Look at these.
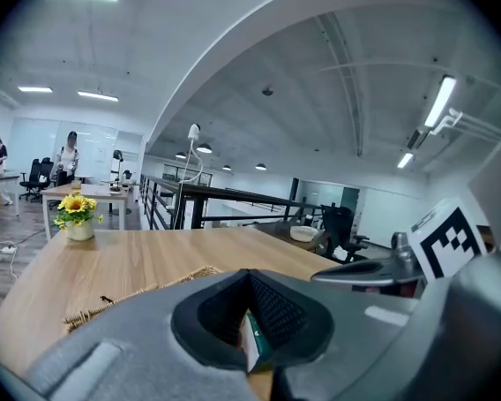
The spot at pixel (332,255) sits 1.5 m from the camera.
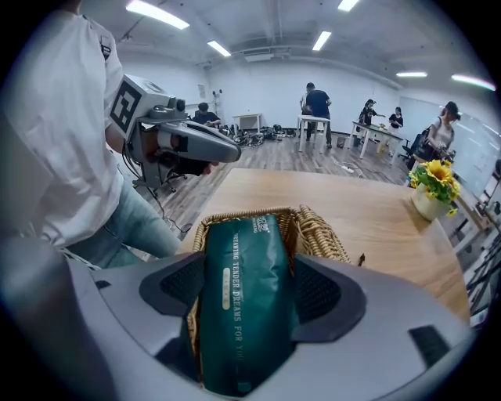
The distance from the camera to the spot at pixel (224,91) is 3.7 m.
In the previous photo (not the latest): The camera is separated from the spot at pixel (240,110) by 3.7 m.
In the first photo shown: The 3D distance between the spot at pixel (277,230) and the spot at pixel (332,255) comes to 1.0 m.
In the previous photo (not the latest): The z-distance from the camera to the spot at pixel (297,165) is 5.6 m.
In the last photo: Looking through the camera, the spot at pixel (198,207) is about 1.5 m away.
